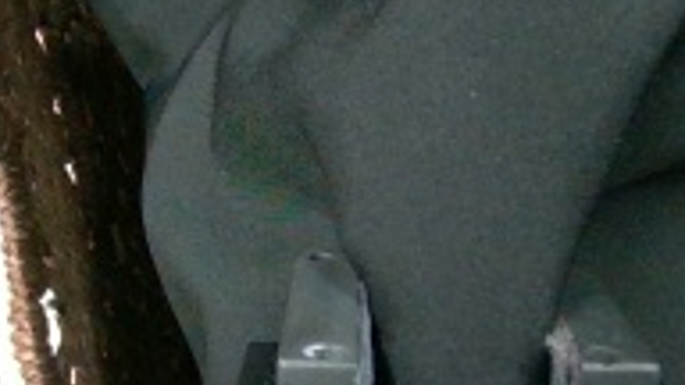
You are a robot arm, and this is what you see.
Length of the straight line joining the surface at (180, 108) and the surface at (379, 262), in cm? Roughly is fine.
Approximately 6 cm.
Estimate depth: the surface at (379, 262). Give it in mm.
The surface at (379, 262) sits about 82 mm away.
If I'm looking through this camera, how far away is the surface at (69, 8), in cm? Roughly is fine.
It's 30 cm away.
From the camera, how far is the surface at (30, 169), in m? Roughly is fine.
It's roughly 0.22 m from the lens.
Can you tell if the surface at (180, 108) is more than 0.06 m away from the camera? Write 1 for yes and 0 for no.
1
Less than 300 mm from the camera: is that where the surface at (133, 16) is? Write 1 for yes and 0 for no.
1
